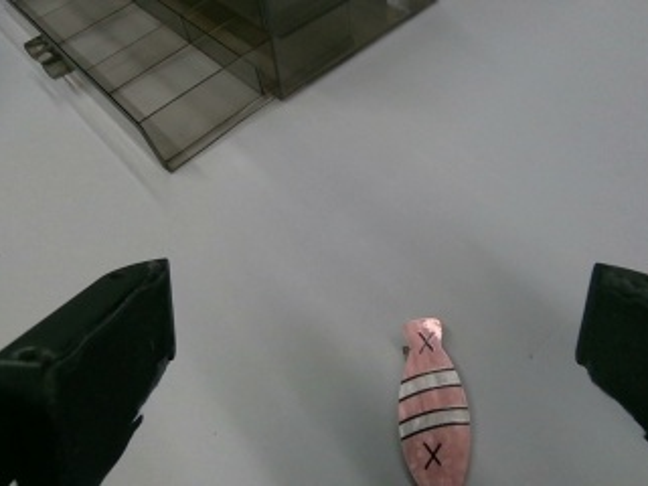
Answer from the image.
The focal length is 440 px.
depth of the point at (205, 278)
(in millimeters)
183 millimetres

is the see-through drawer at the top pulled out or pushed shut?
it looks pulled out.

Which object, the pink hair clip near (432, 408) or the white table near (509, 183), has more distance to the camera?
The white table

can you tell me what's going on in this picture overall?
a robot gripper's two dark fingers are spread open over a plain white surface. between them near the bottom is a pink clip-like item with pale stripes and two x marks. a smoky see-through plastic container with a divided drawer sits at the top left.

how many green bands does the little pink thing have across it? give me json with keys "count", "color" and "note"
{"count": 2, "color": "silvery white", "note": "the bands aren't green, they're silvery white with dark edges"}

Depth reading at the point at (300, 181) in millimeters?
207 millimetres

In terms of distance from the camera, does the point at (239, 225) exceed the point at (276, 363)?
Yes

